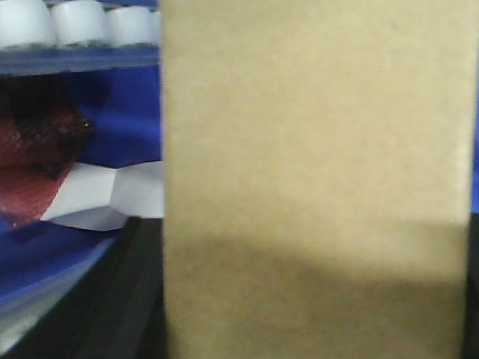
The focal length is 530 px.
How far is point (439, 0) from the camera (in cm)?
8.0
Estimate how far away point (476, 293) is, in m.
0.081
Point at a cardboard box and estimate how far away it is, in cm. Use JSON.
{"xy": [318, 59], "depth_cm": 7.6}
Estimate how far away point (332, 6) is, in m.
0.074
